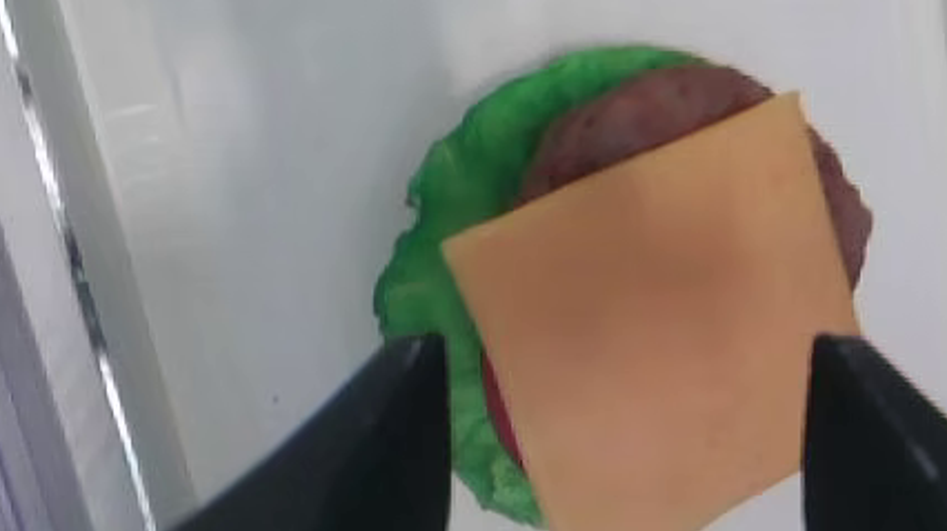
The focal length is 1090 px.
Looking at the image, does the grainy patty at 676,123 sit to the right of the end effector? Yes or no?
yes
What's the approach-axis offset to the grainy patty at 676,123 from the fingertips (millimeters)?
about 126 mm
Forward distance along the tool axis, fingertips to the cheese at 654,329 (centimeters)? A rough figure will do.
about 9 cm
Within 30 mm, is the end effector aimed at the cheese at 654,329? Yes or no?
no
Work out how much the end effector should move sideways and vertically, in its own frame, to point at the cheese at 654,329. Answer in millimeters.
right: 7 mm / down: 52 mm
